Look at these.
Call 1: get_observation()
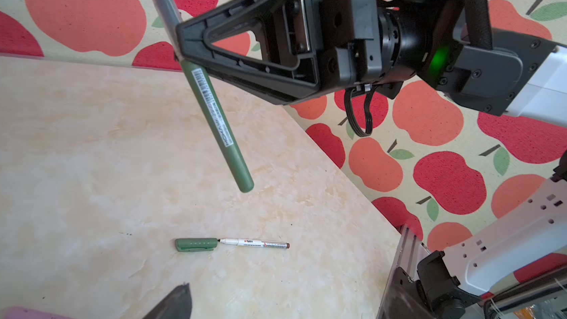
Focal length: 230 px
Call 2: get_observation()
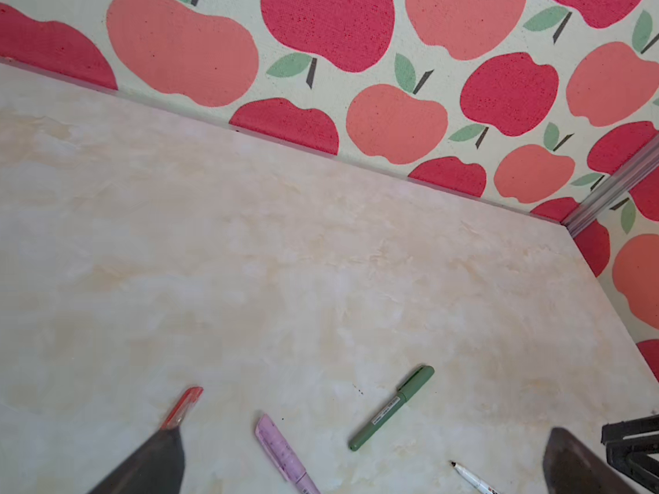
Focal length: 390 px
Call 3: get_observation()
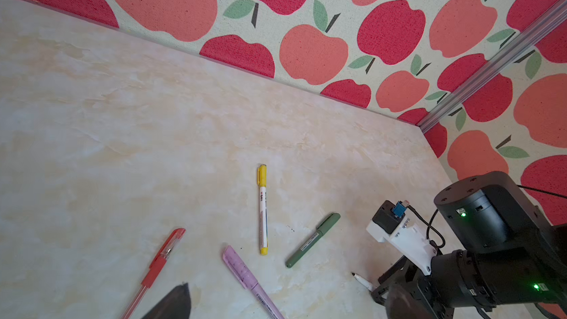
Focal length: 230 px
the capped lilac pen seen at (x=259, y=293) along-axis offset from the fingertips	12.5 centimetres.
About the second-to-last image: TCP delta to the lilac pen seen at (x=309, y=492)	4.2 centimetres left, 24.6 centimetres down and 13.7 centimetres forward.
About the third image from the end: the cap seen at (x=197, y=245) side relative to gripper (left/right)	Left.
